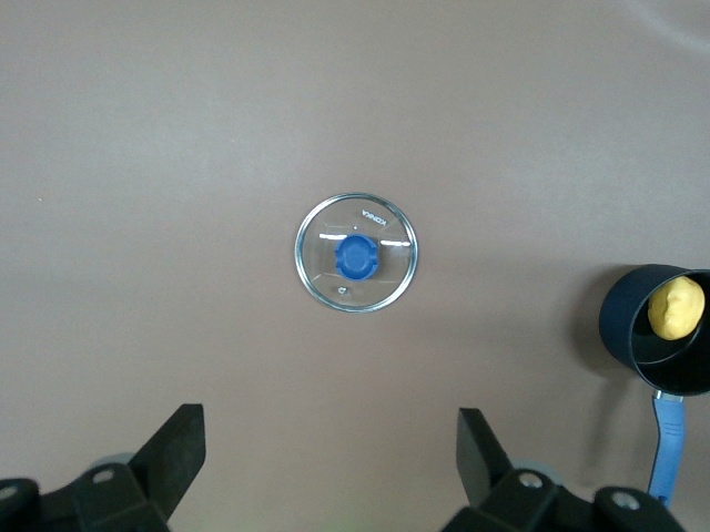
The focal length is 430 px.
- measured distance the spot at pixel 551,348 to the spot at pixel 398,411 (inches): 9.8
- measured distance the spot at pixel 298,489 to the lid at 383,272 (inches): 14.6
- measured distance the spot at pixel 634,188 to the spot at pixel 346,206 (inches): 16.0
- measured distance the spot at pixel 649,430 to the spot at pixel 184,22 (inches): 35.4
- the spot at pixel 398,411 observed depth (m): 0.653
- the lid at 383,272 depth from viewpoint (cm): 62.0
